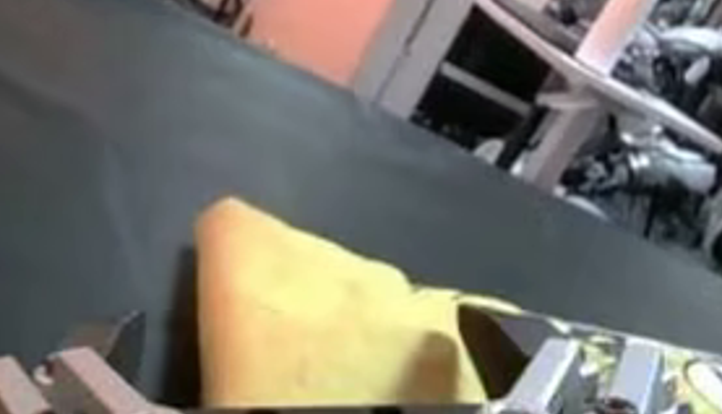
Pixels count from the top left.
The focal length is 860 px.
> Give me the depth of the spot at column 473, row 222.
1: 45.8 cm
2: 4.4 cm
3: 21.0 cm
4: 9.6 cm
1: 45.8 cm
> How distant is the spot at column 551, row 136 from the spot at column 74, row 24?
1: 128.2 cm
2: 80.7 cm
1: 128.2 cm
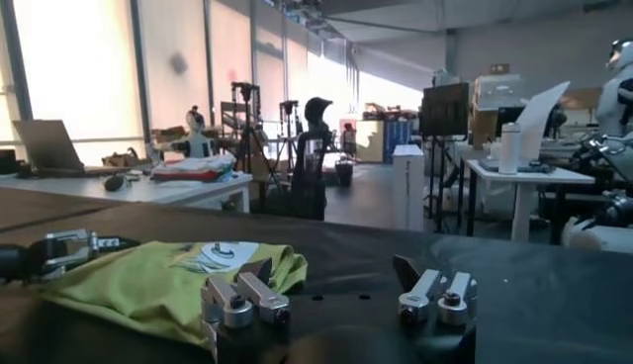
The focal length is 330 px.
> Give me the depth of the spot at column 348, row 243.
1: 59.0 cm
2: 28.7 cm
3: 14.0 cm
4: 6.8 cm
1: 59.0 cm
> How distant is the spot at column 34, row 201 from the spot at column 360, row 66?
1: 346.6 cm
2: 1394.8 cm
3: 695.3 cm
3: 695.3 cm
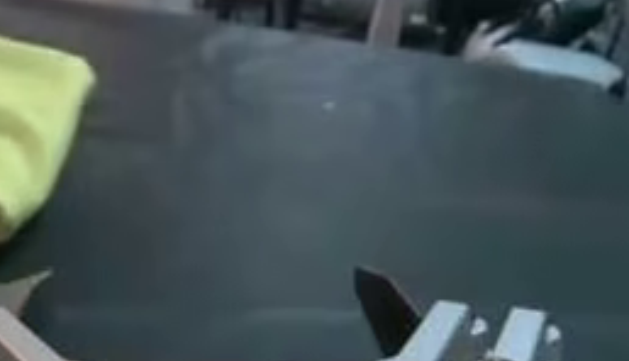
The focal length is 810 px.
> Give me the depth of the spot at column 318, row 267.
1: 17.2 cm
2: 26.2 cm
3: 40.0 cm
3: 40.0 cm
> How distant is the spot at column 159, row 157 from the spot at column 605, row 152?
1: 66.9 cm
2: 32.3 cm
2: 32.3 cm
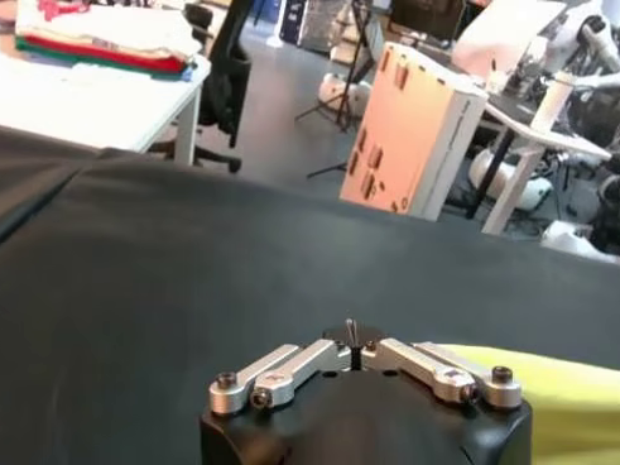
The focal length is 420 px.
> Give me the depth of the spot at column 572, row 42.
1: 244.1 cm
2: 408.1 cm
1: 244.1 cm
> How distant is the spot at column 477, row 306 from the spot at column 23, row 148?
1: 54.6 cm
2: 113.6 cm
1: 54.6 cm
